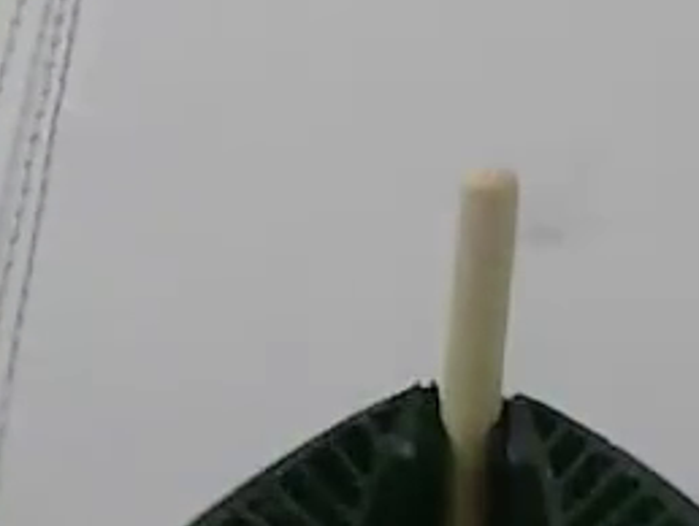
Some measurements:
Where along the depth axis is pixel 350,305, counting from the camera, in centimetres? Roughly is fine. Somewhere near 52 centimetres.
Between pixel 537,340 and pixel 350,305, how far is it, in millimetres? Somewhere around 91 millimetres.
